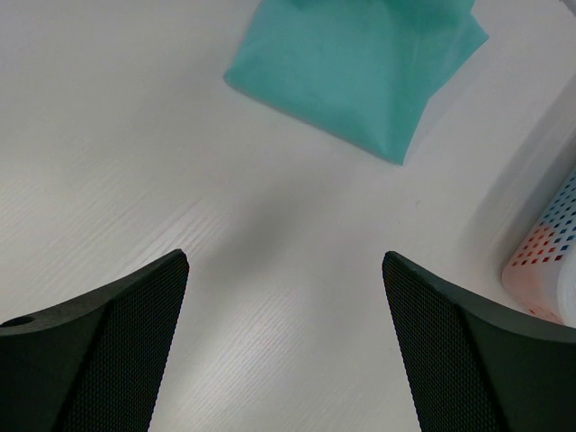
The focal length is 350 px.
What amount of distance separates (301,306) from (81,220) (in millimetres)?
199

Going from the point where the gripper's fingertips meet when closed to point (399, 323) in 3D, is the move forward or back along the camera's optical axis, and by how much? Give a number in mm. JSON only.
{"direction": "back", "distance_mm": 22}

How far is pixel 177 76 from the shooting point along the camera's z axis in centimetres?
31.1

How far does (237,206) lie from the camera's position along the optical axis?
0.312 metres

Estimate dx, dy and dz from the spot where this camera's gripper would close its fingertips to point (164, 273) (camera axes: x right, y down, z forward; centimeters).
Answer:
(-4.1, 0.2, -2.8)

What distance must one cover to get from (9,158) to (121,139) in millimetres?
87

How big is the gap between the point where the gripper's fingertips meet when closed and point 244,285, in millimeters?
168

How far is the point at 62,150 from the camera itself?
289 millimetres

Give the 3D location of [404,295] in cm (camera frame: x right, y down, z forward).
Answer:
(4.0, 2.8, 12.2)

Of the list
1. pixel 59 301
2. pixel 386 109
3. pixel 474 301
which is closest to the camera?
pixel 474 301

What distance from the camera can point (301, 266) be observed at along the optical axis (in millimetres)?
318

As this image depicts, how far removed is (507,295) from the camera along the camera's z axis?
355 millimetres

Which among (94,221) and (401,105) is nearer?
(94,221)

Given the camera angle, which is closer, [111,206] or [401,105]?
[111,206]

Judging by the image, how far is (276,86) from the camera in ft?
1.045

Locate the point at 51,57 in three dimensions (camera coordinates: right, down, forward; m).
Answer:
(-0.200, -0.133, 0.293)

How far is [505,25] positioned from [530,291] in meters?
0.287

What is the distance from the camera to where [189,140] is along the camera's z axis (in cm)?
30.8

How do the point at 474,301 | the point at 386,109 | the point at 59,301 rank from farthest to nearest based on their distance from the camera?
the point at 386,109 > the point at 59,301 > the point at 474,301

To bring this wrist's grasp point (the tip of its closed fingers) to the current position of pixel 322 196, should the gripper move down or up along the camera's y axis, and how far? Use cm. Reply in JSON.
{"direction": "up", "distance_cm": 3.6}

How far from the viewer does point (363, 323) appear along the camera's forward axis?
1.066ft

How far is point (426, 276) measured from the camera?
0.112m

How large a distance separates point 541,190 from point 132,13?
44.0cm

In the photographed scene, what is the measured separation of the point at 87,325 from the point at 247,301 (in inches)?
9.32

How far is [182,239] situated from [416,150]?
9.38 inches

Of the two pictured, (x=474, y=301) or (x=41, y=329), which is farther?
(x=474, y=301)

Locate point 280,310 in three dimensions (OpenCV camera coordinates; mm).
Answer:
(-8, 83, 312)
